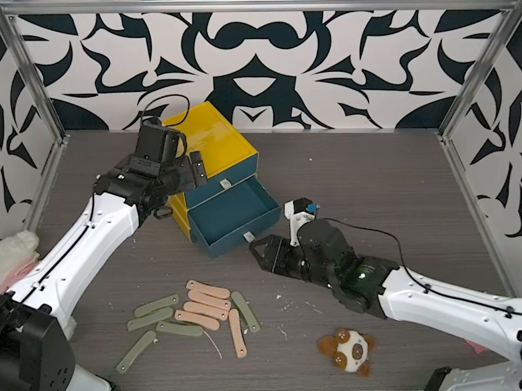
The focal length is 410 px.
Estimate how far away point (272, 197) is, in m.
0.91
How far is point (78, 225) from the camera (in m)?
0.52
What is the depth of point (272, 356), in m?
0.83
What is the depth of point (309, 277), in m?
0.69
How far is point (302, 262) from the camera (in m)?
0.70
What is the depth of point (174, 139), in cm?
65.0
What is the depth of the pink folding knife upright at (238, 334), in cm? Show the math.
Actual size ~ 9.8 cm
Edges: (233, 309), (242, 358)
Size in pixels = sqrt((242 - 233)**2 + (358 - 309)**2) = 50 px
Depth = focal length * actual size / size in pixels = 410 * 9.8 / 50 = 80.4 cm
